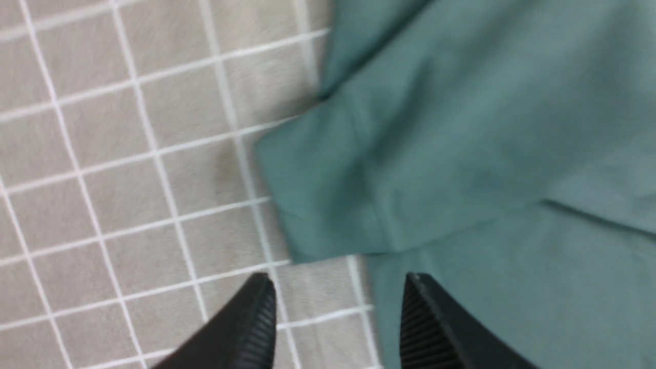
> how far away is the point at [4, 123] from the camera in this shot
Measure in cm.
It's about 26.1 cm away.
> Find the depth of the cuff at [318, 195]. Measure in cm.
Somewhere near 25.6 cm.
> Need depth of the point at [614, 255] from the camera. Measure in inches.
Its depth is about 10.3 in.
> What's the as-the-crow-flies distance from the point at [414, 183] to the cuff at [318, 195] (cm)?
It's about 5.4 cm.
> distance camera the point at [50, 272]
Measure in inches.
The camera is 11.1 in from the point at [50, 272].
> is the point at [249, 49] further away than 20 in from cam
No.
